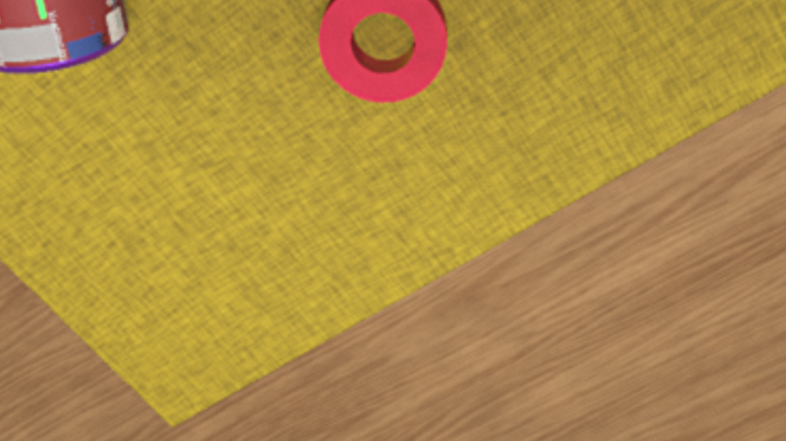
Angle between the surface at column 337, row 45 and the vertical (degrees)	90
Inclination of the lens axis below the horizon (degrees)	60
